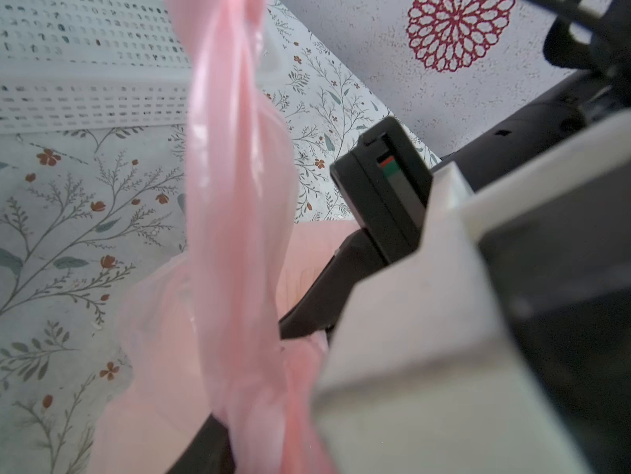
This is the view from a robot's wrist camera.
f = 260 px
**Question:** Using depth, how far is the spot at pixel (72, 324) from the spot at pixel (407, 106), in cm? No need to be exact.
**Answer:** about 66 centimetres

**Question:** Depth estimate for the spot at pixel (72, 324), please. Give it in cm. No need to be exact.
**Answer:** about 21 centimetres

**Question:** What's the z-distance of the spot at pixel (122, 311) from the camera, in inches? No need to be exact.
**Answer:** about 9 inches

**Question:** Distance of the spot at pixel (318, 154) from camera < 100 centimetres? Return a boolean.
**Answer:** true

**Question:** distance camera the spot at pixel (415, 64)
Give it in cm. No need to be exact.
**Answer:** about 54 centimetres

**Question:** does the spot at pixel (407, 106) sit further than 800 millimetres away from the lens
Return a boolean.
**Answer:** false

